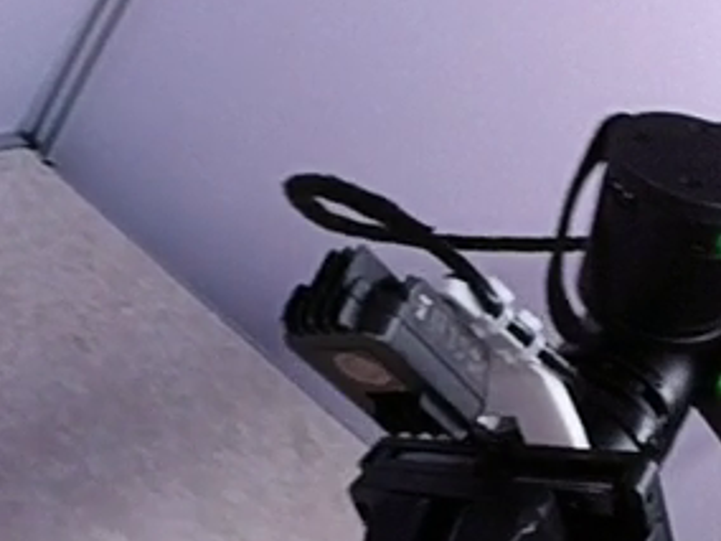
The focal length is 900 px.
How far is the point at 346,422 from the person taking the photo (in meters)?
0.83

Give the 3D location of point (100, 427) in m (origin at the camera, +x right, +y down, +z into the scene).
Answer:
(-0.182, 0.111, 0.608)

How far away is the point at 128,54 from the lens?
90.2 cm

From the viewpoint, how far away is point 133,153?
0.92 metres

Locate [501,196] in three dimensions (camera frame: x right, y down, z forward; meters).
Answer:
(0.129, -0.067, 0.811)

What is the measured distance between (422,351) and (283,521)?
1.564 feet

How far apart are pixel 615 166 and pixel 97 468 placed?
16.78 inches

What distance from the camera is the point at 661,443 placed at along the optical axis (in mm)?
294

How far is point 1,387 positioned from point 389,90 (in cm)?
44.4

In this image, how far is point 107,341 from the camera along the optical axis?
69.5 cm

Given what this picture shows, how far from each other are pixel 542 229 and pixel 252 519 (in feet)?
1.21

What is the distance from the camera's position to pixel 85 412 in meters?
0.61

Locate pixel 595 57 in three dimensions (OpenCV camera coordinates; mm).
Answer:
(208, -185, 757)

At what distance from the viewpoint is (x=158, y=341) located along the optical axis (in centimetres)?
74.1

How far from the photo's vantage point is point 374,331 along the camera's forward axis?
20.4cm

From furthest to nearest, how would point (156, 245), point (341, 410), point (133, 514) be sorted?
1. point (156, 245)
2. point (341, 410)
3. point (133, 514)

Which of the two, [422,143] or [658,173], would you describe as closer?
[658,173]

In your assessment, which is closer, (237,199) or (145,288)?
(145,288)

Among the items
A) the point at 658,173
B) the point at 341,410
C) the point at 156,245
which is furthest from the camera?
the point at 156,245

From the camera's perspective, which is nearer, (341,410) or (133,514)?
(133,514)

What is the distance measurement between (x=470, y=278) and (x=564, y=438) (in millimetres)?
58

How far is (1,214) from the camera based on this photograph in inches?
29.32

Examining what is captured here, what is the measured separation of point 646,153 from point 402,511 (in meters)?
0.13
